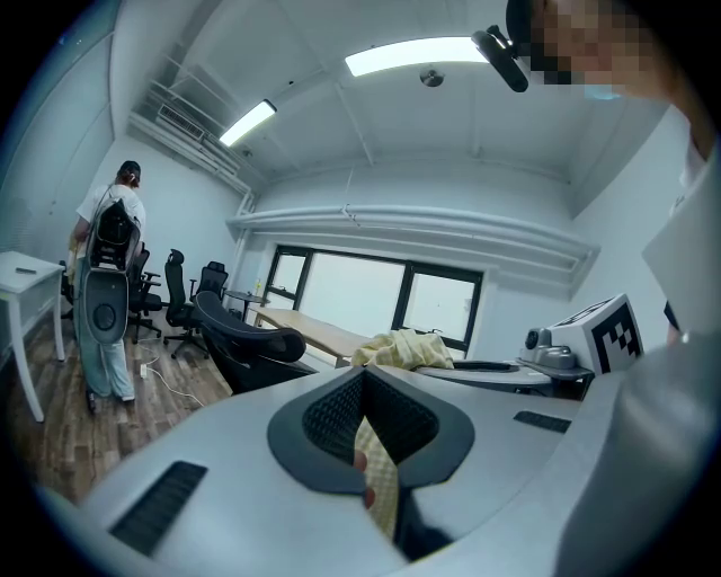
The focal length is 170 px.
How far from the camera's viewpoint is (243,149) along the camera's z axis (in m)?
2.24

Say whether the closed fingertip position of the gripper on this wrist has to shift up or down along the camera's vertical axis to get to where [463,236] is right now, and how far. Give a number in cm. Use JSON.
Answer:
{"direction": "up", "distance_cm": 63.1}

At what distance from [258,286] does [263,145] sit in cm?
292.2

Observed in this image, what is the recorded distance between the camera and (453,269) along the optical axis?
7.164ft

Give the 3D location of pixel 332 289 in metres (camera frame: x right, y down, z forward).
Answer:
(-0.492, 0.043, 2.869)

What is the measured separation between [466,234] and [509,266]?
0.68m

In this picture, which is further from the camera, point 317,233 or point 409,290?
point 317,233

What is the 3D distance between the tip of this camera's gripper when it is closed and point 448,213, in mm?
1743

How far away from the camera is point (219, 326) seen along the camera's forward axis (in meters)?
0.35

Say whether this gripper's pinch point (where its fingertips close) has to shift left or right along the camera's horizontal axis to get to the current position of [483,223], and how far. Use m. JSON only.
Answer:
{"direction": "right", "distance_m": 1.158}

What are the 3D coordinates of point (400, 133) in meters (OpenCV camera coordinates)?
(0.561, -2.222, 1.941)

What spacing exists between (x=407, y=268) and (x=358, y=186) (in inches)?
59.68

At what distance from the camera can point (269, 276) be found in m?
3.46

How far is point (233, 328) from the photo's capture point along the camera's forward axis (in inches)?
14.13

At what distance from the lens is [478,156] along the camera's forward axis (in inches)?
71.21

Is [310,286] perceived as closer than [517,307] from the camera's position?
No

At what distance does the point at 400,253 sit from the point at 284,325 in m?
1.66

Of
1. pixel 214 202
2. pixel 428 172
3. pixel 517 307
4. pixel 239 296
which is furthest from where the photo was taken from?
pixel 214 202

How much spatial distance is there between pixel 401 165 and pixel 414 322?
7.869 ft

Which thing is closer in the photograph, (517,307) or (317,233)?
(517,307)

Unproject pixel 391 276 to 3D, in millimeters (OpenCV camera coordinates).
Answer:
(444, -148, 2513)

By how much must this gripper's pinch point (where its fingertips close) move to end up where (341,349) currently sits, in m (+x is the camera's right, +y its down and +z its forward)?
(-0.175, 0.481, 1.265)

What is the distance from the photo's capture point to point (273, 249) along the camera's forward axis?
344.0 cm

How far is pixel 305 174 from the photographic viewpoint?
302.5 cm

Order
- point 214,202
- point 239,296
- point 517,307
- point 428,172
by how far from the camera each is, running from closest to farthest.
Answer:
point 517,307, point 428,172, point 239,296, point 214,202

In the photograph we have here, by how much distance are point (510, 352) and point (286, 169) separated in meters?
5.13

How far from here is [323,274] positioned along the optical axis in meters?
3.00
